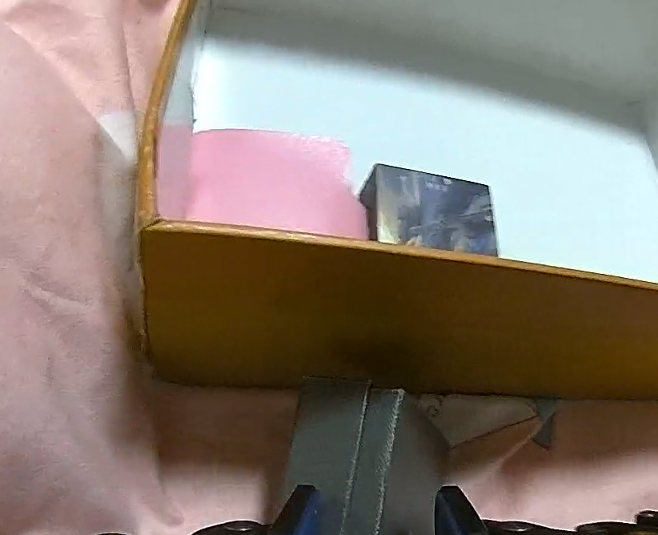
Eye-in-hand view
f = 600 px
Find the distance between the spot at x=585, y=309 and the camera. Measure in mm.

158 millimeters.

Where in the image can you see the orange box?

x=459, y=323

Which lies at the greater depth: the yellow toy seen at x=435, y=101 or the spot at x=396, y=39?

Can't see any yellow toy.

